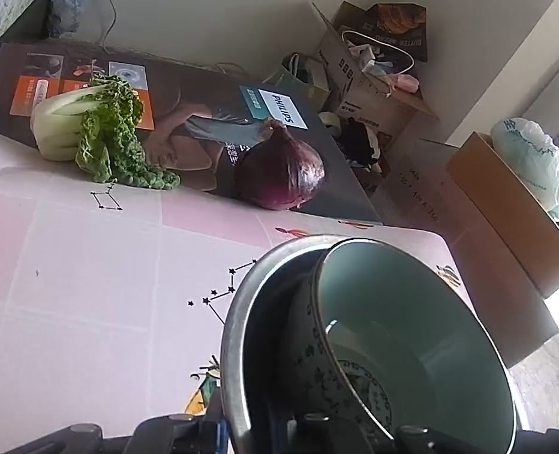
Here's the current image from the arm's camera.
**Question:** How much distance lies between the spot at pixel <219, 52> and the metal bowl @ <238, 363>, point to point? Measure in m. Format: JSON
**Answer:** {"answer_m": 1.702}

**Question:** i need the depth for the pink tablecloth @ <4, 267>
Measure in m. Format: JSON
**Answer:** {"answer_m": 0.268}

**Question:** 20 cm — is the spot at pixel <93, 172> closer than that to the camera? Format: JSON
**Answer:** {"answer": false}

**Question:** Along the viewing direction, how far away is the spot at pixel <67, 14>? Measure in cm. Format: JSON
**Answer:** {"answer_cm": 127.1}

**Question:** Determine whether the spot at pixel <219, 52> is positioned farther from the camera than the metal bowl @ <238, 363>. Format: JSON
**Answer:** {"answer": true}

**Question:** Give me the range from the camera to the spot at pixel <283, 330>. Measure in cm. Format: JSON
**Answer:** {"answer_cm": 15.1}

